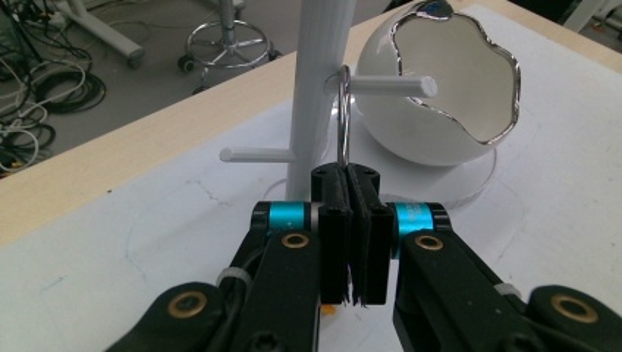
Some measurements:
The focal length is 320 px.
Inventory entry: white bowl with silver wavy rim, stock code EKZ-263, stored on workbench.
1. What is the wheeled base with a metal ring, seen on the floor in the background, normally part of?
It is normally part of a stool or chair that someone sits on and rolls around.
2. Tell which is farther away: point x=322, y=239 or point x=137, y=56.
point x=137, y=56
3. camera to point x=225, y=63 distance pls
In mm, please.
approx. 1292 mm
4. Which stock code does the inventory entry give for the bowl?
The entry gives the stock code EKZ-263.
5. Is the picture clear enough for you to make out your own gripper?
Yes, the gripper is reasonably sharp and evenly lit, so it is easy to make out.
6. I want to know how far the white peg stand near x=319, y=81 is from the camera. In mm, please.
approx. 138 mm
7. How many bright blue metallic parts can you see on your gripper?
Two.
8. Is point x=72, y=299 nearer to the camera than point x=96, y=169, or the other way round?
point x=72, y=299
